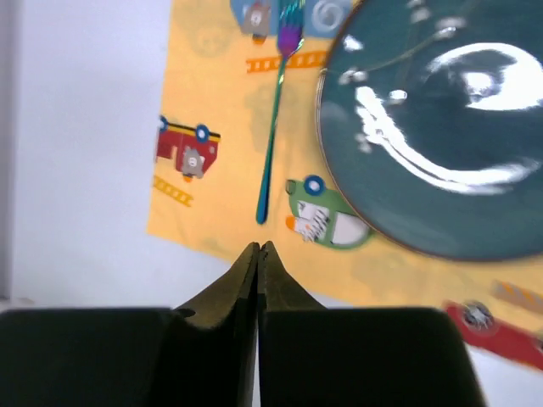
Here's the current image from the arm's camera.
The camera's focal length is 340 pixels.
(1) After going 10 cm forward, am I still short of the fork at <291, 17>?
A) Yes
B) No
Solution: A)
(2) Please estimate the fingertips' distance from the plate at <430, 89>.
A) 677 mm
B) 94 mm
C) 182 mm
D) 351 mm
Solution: C)
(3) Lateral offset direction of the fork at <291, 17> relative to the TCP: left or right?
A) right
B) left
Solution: A)
